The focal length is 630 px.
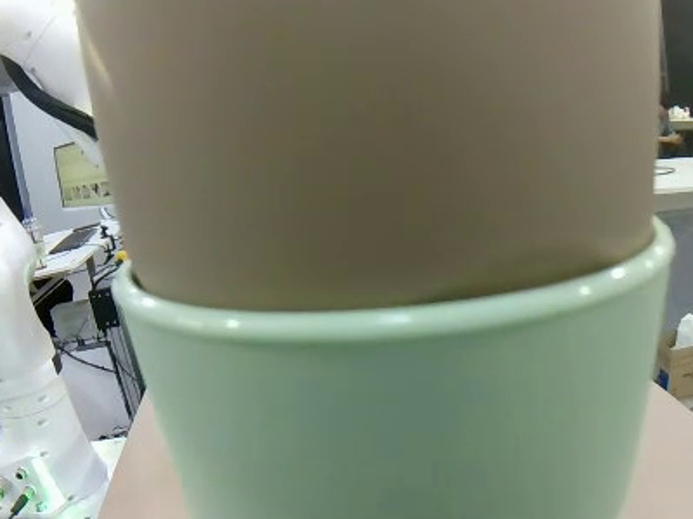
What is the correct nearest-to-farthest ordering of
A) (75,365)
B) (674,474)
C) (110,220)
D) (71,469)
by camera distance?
1. (674,474)
2. (71,469)
3. (75,365)
4. (110,220)

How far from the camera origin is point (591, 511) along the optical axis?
71 millimetres

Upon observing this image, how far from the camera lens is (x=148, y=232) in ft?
0.222

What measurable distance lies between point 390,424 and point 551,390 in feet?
0.056

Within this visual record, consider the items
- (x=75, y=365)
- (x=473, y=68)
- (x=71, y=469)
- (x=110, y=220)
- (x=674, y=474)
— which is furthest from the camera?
(x=110, y=220)

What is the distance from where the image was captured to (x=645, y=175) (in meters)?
0.063

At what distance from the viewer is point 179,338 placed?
6.5 centimetres

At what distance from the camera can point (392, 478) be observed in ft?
0.202

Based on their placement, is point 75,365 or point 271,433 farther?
point 75,365

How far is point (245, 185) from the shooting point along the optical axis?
2.30 inches

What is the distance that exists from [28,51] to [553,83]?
814 millimetres

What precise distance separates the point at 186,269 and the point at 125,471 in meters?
0.630

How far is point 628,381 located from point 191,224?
51 millimetres

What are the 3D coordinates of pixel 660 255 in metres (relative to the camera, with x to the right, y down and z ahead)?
(0.036, -0.001, 0.066)

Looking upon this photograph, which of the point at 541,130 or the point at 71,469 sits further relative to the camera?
the point at 71,469

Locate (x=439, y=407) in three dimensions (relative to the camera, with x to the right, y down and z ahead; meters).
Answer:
(0.009, 0.014, 0.059)

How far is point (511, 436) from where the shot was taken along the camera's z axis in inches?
2.39

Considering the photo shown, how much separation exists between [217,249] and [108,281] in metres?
2.396

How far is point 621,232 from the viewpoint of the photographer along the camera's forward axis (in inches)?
2.44

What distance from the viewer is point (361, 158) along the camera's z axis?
5.5 centimetres

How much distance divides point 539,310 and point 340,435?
0.077 feet

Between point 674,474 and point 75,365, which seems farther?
point 75,365

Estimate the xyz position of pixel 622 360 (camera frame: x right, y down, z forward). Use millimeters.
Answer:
(31, 11, 64)
